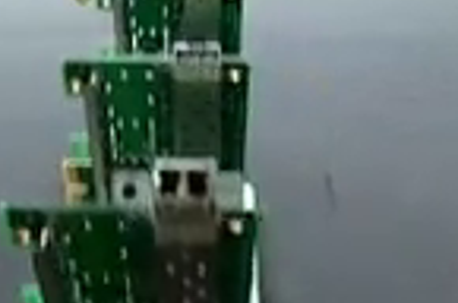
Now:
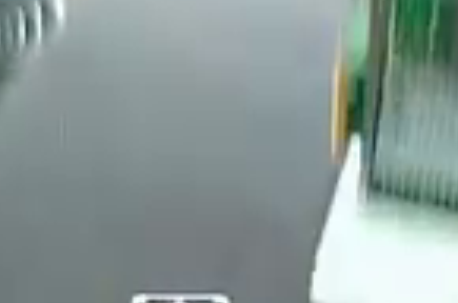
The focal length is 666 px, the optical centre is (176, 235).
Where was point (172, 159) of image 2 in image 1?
out of view
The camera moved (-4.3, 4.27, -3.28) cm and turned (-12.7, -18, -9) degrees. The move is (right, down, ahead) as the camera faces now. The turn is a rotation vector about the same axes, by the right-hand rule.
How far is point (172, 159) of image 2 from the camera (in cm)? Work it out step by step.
Same point in image 1: out of view, so can't triangulate
Depth by eye ≈ 35.9 cm
